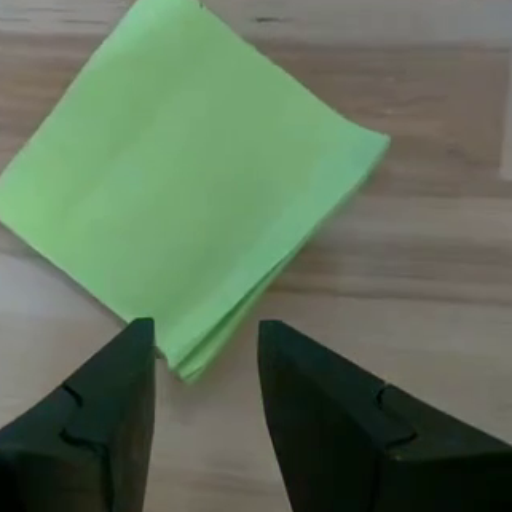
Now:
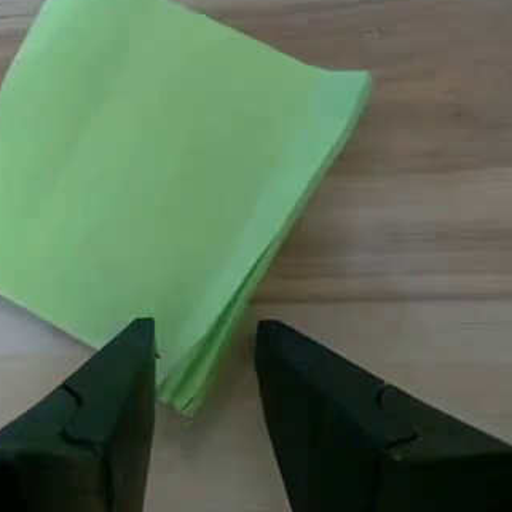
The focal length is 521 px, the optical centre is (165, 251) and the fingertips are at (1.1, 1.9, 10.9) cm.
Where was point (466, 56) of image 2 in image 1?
[464, 105]
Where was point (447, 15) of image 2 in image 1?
[452, 70]
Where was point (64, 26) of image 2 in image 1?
[137, 40]
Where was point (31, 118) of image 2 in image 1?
[92, 116]
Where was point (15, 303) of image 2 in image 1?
[54, 265]
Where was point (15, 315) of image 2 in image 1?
[54, 275]
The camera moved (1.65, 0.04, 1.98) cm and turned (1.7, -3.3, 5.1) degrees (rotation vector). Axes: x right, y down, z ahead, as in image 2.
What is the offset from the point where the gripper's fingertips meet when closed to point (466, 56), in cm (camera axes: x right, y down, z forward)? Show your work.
Match in image 1: (464, 105)
Lens distortion: small
Without the rotation = (464, 105) rotated by (-1.7, 3.3, -5.1) degrees = (488, 89)
Shift in y = 89 - 56 = 33 px
Pixels from centre = 89 - 251 = -162 px
Depth = (focal length * move down - pixels from centre * move ahead) / shift = (521 * 0.04 - (-162) * 1.98) / 33 = (20.84 - (-320.76)) / 33 = 341.6 / 33 = 10.4 cm
Right of the camera = (x - centre x) * depth / focal length = (466 - 165) * 10.4 / 521 = 6.0 cm
Down from the camera = (y - centre y) * depth / focal length = (56 - 251) * 10.4 / 521 = -3.9 cm
Offset = (right, down, depth) - fingertips = (6.0, -3.9, 10.4) - (1.1, 1.9, 10.9) = (4.9, -5.8, -0.5) cm
Between the fingers? no
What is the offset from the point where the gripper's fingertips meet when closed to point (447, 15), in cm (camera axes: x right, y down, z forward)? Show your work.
Match in image 1: (452, 70)
Lens distortion: small
Without the rotation = (452, 70) rotated by (-1.7, 3.3, -5.1) degrees = (472, 55)
Shift in y = 55 - 15 = 40 px
Pixels from centre = 55 - 251 = -196 px
Depth = (focal length * move down - pixels from centre * move ahead) / shift = (521 * 0.04 - (-196) * 1.98) / 40 = (20.84 - (-388.08)) / 40 = 408.92 / 40 = 10.2 cm
Right of the camera = (x - centre x) * depth / focal length = (447 - 165) * 10.2 / 521 = 5.5 cm
Down from the camera = (y - centre y) * depth / focal length = (15 - 251) * 10.2 / 521 = -4.6 cm
Offset = (right, down, depth) - fingertips = (5.5, -4.6, 10.2) - (1.1, 1.9, 10.9) = (4.4, -6.5, -0.7) cm
Between the fingers? no
